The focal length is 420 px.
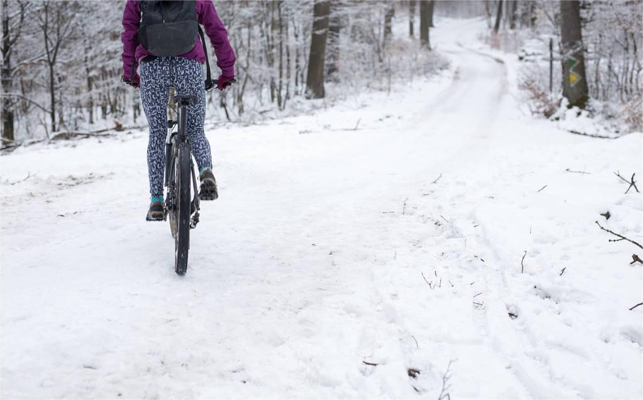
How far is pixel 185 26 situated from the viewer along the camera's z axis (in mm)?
2869

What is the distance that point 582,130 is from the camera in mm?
10930

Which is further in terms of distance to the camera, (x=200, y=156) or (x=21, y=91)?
(x=21, y=91)

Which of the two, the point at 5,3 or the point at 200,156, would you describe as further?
the point at 5,3

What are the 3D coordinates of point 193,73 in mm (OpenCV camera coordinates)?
(-927, -914, 3068)

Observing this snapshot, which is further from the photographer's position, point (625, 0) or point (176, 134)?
point (625, 0)

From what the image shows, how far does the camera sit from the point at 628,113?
31.7ft

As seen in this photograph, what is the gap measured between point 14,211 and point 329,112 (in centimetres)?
957

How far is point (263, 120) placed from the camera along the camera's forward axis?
12.5 m

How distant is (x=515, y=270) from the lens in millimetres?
3068

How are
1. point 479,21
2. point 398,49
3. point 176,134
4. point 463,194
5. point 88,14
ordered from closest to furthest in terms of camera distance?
point 176,134
point 463,194
point 88,14
point 398,49
point 479,21

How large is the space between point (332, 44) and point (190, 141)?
55.2ft

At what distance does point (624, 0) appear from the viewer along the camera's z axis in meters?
14.0

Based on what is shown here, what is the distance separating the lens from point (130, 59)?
3.05m

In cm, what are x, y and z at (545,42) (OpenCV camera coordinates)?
(1258, -885, 2380)

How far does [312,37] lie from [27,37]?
9.21m

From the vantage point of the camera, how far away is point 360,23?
19891 millimetres

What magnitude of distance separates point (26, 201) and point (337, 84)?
1528cm

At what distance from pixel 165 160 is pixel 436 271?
2.21 meters

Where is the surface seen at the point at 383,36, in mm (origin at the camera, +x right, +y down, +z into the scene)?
(3840, -10125, 26188)

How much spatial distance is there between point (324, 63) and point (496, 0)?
1706 inches

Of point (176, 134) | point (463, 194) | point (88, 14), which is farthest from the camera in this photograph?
point (88, 14)

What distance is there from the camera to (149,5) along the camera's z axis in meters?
2.81
